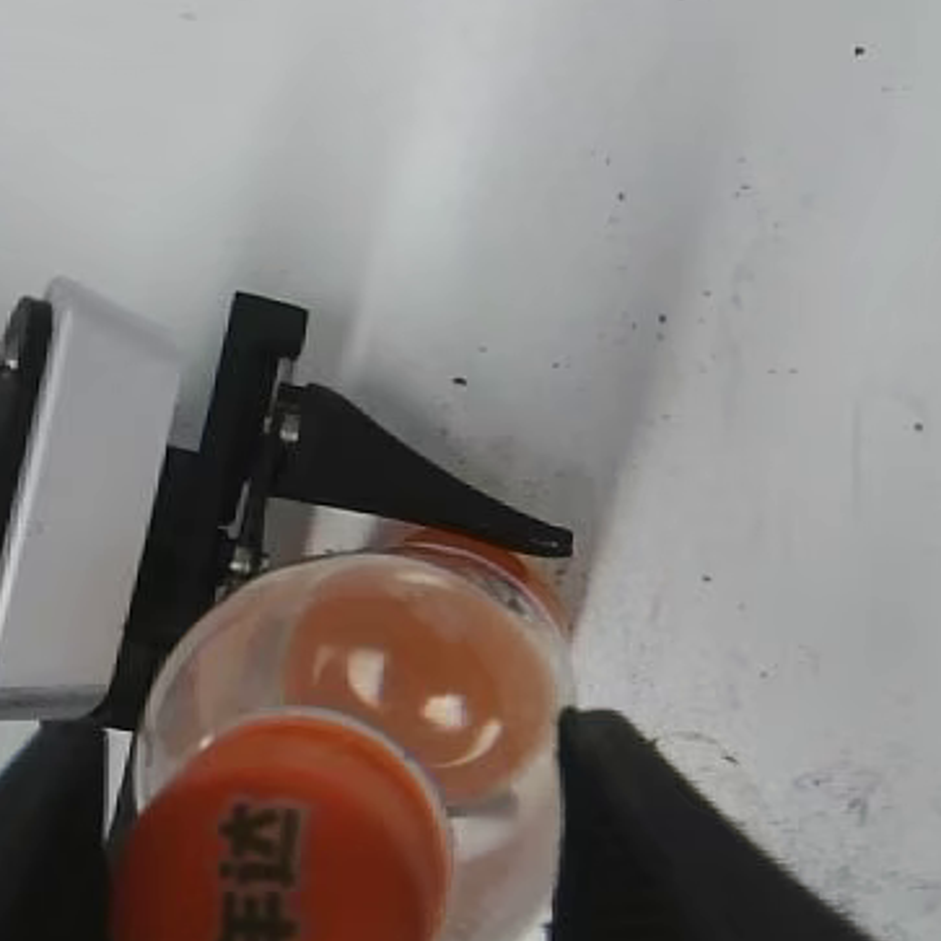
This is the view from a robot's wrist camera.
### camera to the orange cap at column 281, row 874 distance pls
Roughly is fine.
11 cm

